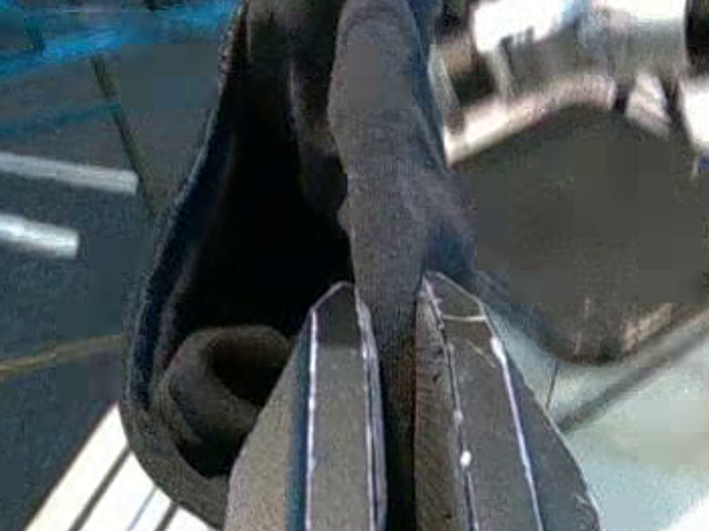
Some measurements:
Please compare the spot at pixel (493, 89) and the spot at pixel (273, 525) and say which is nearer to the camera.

the spot at pixel (273, 525)

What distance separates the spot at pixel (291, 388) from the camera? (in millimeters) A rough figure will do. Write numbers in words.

eighty-one millimetres

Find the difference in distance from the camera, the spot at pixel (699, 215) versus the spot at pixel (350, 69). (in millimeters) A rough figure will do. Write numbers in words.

seven hundred eighty-five millimetres

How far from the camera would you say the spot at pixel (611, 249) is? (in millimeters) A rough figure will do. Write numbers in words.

nine hundred seventeen millimetres

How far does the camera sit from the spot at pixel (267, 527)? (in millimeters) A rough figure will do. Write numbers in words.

sixty-nine millimetres

